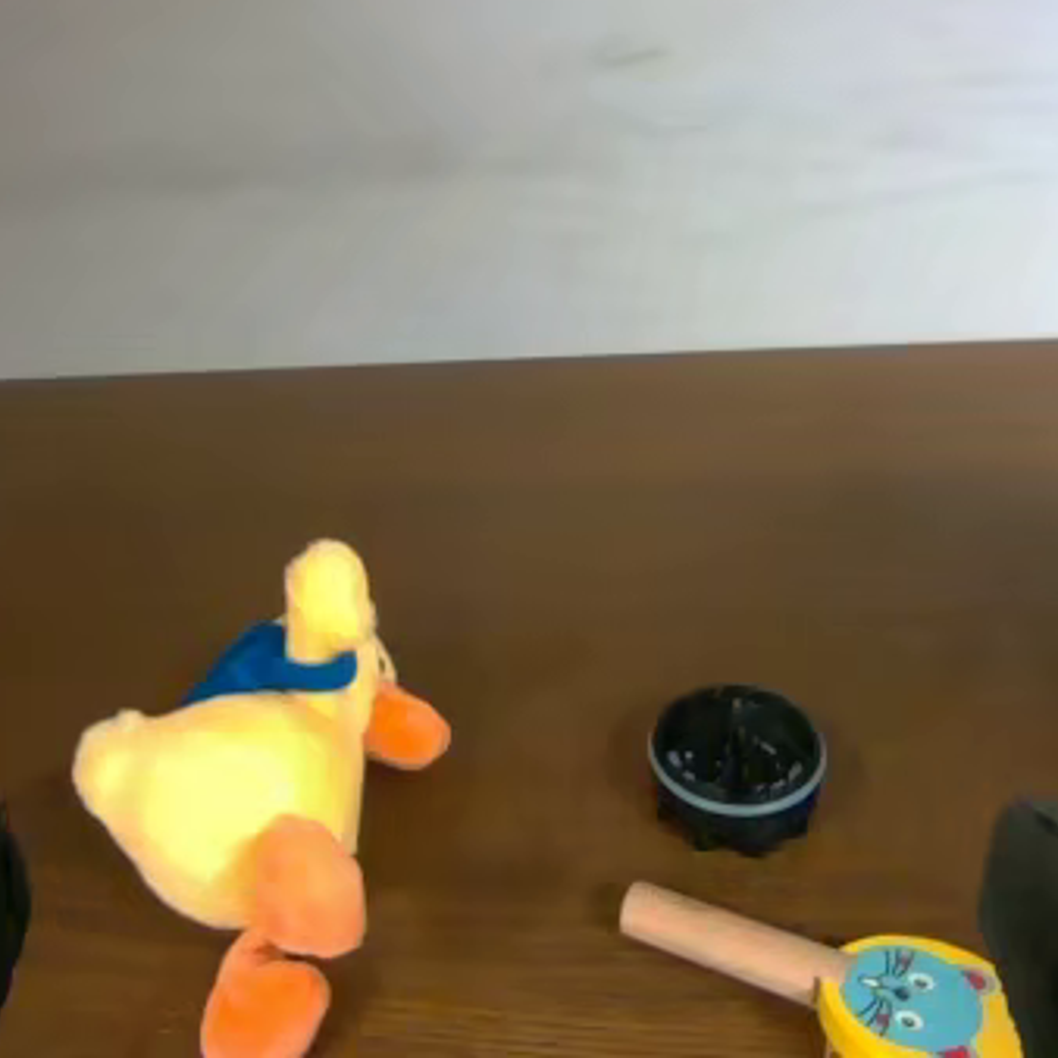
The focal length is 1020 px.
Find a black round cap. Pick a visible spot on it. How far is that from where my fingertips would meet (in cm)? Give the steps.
Where the fingertips would meet: at (501, 857), depth ≈ 9.5 cm
Black round cap: at (737, 768), depth ≈ 30.2 cm
Forward = object depth − fingertip depth = 30.2 − 9.5 = 20.7 cm
Right of the fingertips ≈ 6.8 cm
Down from the fingertips ≈ 4.7 cm
Total distance = √(forward² + right² + down²) = √(20.7² + 6.8² + 4.7²) = 22.3 cm
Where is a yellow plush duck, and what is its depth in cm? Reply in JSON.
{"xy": [258, 793], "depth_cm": 26.8}
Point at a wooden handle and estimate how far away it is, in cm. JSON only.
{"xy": [727, 940], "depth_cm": 26.2}
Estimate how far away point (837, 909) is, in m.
0.280
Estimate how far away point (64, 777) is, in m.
0.358
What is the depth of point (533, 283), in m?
0.611
